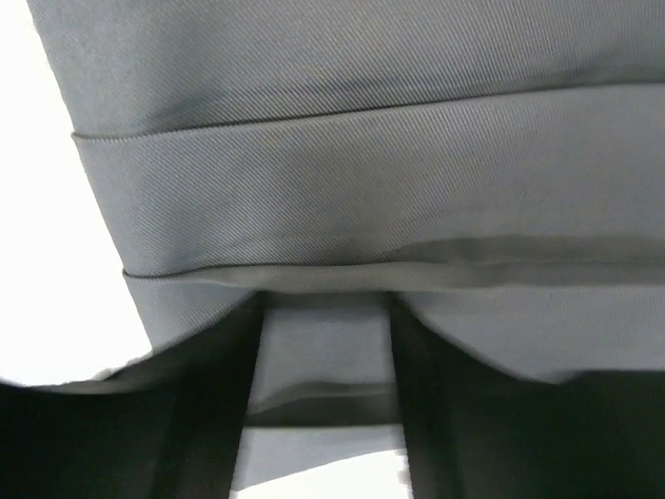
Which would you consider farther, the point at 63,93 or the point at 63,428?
the point at 63,93

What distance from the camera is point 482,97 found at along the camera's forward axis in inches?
4.64

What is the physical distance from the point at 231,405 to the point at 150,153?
0.071 m

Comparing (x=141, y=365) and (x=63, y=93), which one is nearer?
(x=141, y=365)

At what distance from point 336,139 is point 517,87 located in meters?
0.055

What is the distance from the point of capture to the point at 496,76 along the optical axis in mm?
115

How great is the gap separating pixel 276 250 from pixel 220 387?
0.051 meters

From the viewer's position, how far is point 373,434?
0.174 metres

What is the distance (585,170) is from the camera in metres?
0.129

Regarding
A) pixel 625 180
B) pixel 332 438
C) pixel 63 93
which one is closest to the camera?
pixel 63 93

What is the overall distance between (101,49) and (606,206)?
15.7 centimetres

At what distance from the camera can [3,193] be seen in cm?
12.8

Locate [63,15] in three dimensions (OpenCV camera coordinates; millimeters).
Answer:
(-65, -57, 100)

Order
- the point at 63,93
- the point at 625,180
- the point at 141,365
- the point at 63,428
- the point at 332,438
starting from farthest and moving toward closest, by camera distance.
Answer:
the point at 332,438 > the point at 625,180 > the point at 63,93 > the point at 141,365 > the point at 63,428

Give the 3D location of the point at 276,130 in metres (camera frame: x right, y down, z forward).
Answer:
(-0.016, -0.033, 0.116)

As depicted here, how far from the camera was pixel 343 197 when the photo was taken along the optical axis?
12.6 centimetres

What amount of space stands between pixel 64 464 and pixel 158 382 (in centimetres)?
2.3

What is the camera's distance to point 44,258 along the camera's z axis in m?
0.137

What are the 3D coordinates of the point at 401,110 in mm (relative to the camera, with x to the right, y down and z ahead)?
(19, -39, 116)

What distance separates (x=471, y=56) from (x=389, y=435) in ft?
0.479

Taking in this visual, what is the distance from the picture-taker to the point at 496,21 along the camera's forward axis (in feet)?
0.351

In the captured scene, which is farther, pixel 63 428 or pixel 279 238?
pixel 279 238

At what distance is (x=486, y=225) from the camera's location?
13.6 centimetres
